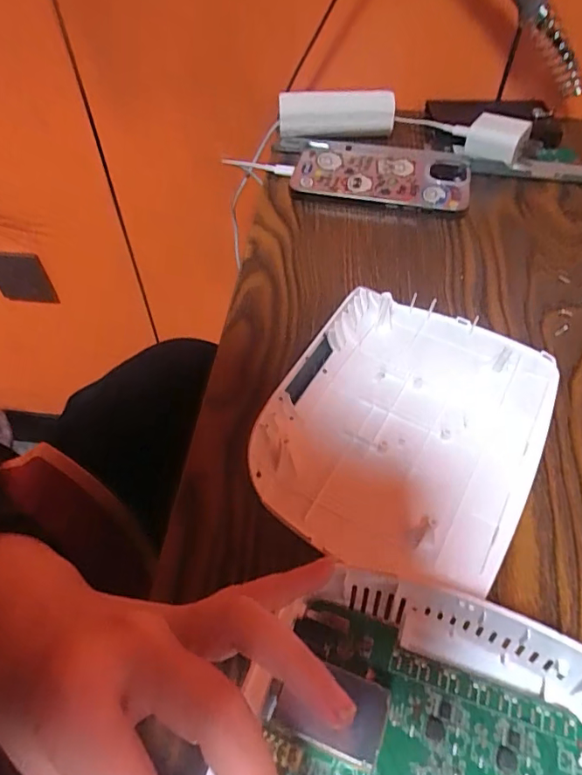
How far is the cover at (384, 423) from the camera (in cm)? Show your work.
Edges: (264, 405), (529, 495)
Actual span ≈ 14.5 cm
Span in the image = √((529 − 264)² + (495 − 405)²) = 280 px
Focal length ≈ 500 px
Distance from the camera = focal length × actual span / span in the image = 500 × 14.5 / 280 = 25.9 cm
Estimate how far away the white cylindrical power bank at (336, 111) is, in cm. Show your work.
Edges: (278, 115), (394, 113)
Actual span ≈ 10.4 cm
Span in the image = √((394 − 278)² + (115 − 113)²) = 116 px
Distance from the camera = focal length × actual span / span in the image = 500 × 10.4 / 116 = 44.8 cm
